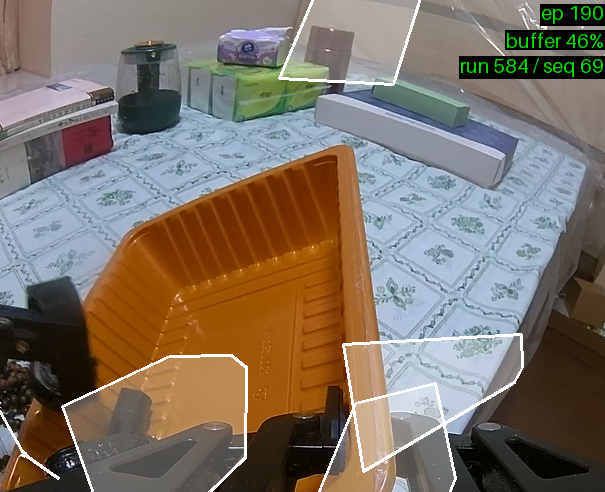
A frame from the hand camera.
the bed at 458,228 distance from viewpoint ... 19 inches
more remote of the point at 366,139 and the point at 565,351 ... the point at 565,351
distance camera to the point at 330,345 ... 8 inches
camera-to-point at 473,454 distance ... 3 inches
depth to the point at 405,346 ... 12 inches
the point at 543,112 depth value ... 50 inches
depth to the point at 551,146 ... 44 inches
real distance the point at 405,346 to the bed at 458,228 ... 9 inches
